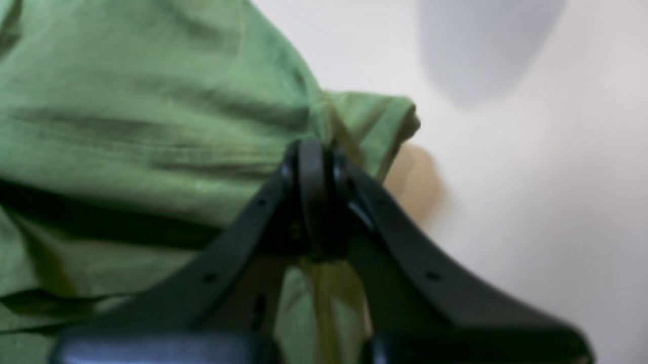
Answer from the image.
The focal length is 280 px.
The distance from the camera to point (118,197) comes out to 12.8 cm.
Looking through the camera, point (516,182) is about 16.8 cm away.
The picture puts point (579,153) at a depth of 17.6 cm.
